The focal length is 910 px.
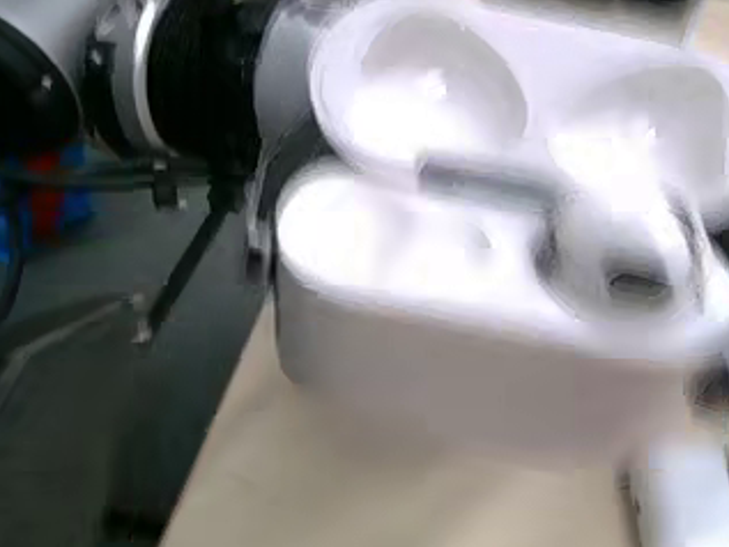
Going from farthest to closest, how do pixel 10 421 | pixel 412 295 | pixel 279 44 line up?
pixel 279 44 > pixel 412 295 > pixel 10 421

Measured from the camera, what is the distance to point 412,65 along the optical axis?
13.8 cm

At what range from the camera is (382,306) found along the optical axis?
0.103 meters

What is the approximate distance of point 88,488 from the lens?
3.37 inches

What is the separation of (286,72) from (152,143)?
5.5 cm

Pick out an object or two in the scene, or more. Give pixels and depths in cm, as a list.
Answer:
- earbuds (622, 249): 9.6 cm

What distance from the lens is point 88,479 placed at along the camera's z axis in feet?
0.281

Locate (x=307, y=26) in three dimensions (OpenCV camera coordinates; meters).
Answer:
(-0.017, -0.075, 0.273)

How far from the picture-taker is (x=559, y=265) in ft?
0.334

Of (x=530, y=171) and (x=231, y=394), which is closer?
(x=530, y=171)

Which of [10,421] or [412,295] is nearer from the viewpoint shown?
[10,421]

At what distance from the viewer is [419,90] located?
0.138 m

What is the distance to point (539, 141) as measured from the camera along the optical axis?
0.139 m

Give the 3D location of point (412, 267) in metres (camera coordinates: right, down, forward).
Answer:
(0.006, -0.001, 0.106)

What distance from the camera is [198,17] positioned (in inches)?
11.10

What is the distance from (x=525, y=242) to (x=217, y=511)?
0.649 ft

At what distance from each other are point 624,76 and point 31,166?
21.5cm
